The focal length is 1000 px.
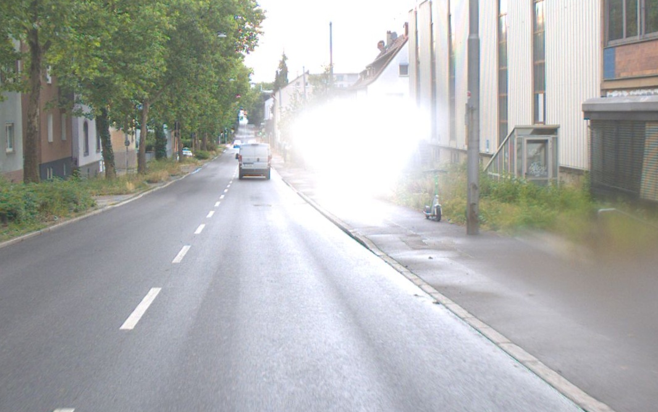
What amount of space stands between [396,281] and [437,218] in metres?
10.7

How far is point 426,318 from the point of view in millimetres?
10081

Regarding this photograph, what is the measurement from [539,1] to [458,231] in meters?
23.8

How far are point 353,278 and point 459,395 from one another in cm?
652

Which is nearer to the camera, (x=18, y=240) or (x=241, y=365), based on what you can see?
(x=241, y=365)

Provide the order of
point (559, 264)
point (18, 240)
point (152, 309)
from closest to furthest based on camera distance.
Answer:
point (152, 309) < point (559, 264) < point (18, 240)

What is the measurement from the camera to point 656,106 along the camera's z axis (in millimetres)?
27694

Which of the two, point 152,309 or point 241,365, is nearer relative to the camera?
point 241,365

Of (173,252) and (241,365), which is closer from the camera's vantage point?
(241,365)

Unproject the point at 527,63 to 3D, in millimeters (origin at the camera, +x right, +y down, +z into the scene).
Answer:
(8413, -5757, 42427)

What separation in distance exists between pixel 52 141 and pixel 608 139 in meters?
34.7

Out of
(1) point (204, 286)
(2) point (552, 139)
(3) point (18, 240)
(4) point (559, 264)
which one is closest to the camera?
(1) point (204, 286)

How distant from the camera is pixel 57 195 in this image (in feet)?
82.8

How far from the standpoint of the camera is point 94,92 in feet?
132

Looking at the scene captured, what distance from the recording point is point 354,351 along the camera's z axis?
8.24m

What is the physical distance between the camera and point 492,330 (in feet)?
30.2

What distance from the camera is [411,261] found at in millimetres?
15048

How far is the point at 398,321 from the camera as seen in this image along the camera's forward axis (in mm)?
9769

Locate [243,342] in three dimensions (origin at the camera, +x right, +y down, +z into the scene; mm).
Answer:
(-740, 1124, 8663)

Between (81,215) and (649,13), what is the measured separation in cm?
1963

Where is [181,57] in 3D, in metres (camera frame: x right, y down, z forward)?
(-9.14, -8.78, 61.23)

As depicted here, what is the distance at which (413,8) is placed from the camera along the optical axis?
2792 inches

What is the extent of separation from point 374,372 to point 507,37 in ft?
130
